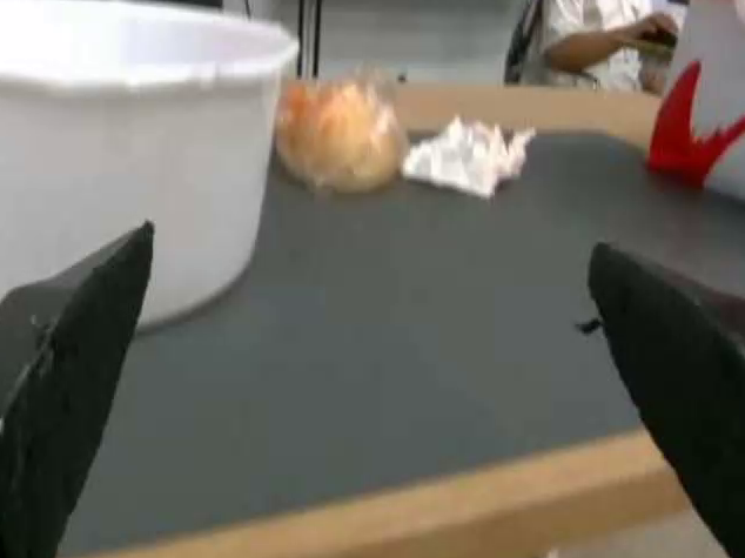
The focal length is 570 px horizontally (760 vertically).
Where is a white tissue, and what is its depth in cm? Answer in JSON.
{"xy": [468, 160], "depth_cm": 46.9}
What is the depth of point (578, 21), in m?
2.044
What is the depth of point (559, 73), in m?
2.067
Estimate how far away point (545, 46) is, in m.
2.065
